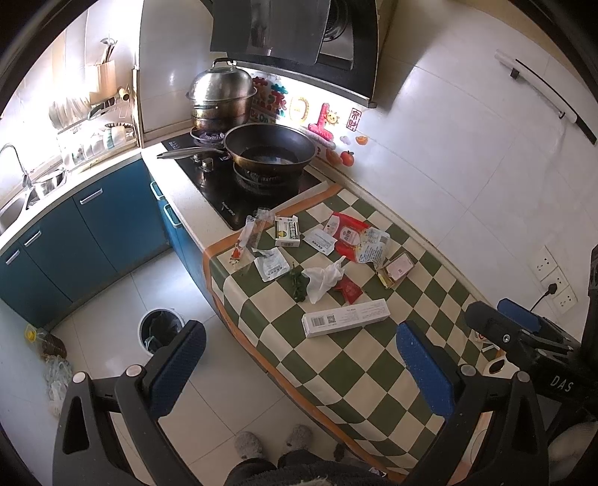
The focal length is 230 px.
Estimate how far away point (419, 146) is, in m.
0.55
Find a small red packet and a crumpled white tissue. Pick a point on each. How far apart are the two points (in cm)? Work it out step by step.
Small red packet: at (350, 290), depth ≈ 55.1 cm
Crumpled white tissue: at (323, 279), depth ≈ 53.3 cm
Difference in the image plane ≈ 7.5 cm
Depth difference = 55.1 - 53.3 = 1.8 cm
Total distance = √(difference in the image plane² + depth difference²) = √(7.5² + 1.8²) = 7.7 cm
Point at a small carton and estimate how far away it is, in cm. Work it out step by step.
Location: (287, 232)
Edge pixels: (275, 231), (299, 231)
Span in pixels = 299 - 275 = 24 px
Physical span ≈ 6.5 cm
Depth = focal length × physical span / span in pixels = 230 × 6.5 / 24 = 62.3 cm
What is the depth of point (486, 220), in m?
0.49
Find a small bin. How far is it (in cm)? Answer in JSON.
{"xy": [161, 331], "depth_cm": 92.3}
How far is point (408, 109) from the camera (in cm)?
50.5
